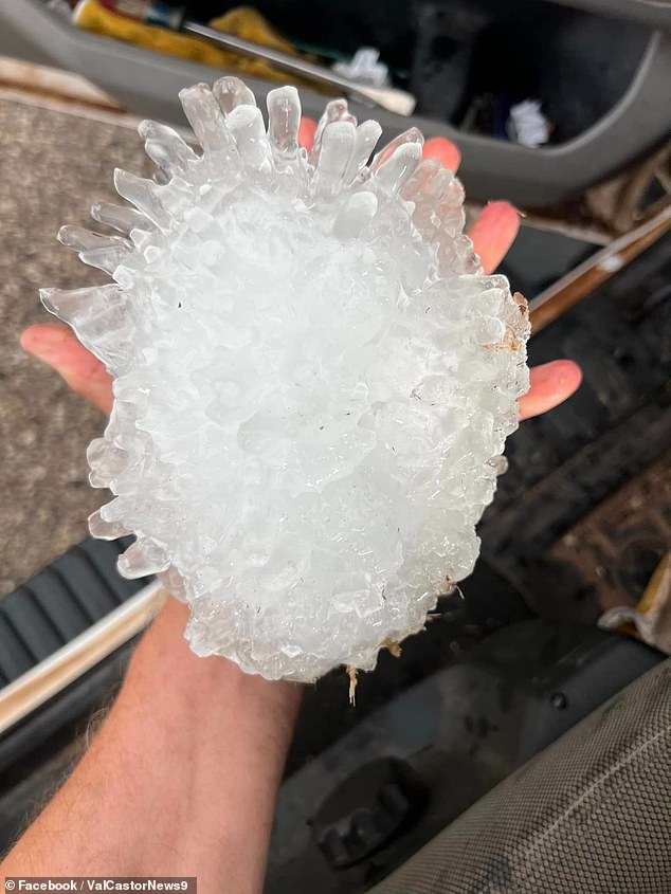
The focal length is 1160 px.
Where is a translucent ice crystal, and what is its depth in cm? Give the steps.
Pixel: (296, 382)
Endpoints: (237, 81), (326, 670)
Apparent size = √((326 − 237)² + (670 − 81)²) = 596 px
True size ≈ 18.0 cm
Depth = focal length × true size / apparent size = 1160 × 18.0 / 596 = 35.0 cm
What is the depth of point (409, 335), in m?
0.35
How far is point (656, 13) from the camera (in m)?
0.42
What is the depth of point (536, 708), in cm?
46.7
